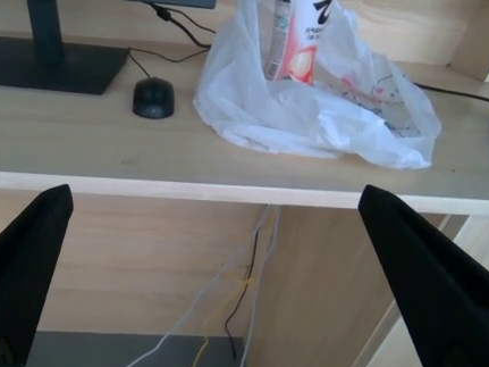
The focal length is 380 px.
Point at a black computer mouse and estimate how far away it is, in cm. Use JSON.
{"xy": [154, 90], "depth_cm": 46.0}
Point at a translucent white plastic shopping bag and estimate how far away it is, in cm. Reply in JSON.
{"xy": [364, 115], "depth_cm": 34.1}
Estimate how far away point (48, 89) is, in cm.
49.3
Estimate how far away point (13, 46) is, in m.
0.591
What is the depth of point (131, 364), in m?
1.212
